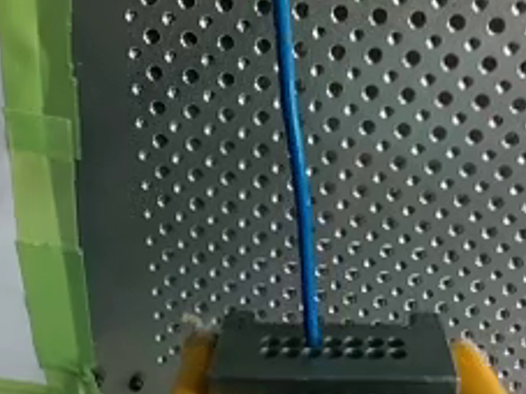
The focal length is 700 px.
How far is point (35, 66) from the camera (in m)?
0.391
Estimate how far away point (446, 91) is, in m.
0.380
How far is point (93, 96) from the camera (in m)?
0.398
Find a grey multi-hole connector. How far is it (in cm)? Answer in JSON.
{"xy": [360, 385], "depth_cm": 12.5}
